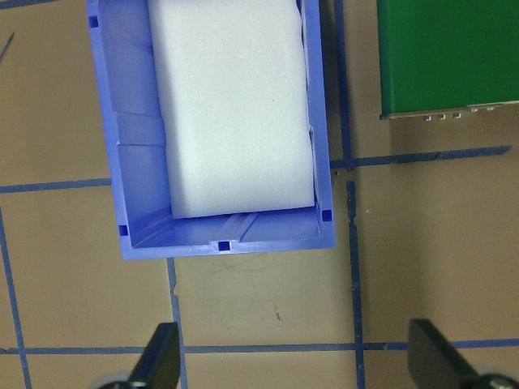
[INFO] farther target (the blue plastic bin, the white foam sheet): the white foam sheet
